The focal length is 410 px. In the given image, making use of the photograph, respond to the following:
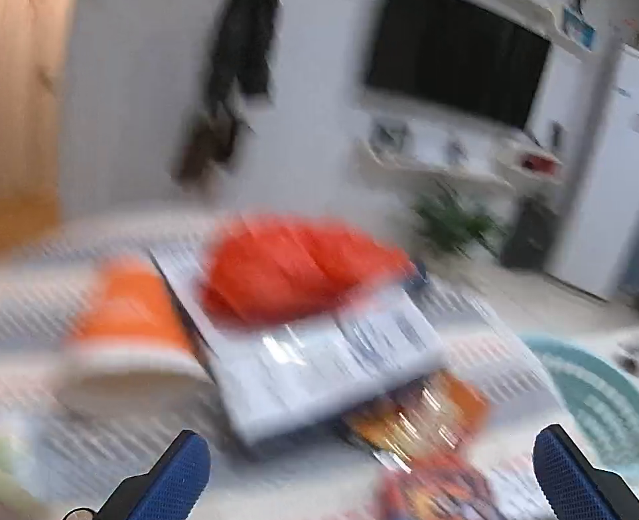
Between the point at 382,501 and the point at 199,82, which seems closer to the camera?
the point at 382,501

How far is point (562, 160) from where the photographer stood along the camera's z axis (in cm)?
234.4

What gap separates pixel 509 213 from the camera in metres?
2.394

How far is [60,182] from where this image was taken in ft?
5.164

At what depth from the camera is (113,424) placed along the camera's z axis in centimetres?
21.5

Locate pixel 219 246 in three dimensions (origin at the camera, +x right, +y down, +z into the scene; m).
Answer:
(-0.066, -0.010, 0.265)

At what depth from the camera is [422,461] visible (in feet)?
0.716

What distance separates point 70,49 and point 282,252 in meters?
1.762

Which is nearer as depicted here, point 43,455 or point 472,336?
point 43,455

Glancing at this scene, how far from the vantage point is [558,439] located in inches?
3.28

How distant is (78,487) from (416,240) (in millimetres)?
2223

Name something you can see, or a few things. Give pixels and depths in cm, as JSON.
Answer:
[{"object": "cup", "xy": [128, 333], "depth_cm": 21.9}, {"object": "box", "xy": [320, 359], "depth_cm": 22.8}, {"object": "red bag", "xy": [294, 273], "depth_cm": 25.3}]

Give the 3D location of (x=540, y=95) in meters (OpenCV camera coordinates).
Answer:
(1.280, -1.053, 2.078)

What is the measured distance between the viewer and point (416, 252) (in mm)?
2312

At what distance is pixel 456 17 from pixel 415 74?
38.3 cm

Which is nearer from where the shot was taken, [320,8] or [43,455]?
[43,455]

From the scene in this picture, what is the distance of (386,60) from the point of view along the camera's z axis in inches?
67.69

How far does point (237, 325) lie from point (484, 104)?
6.944 ft
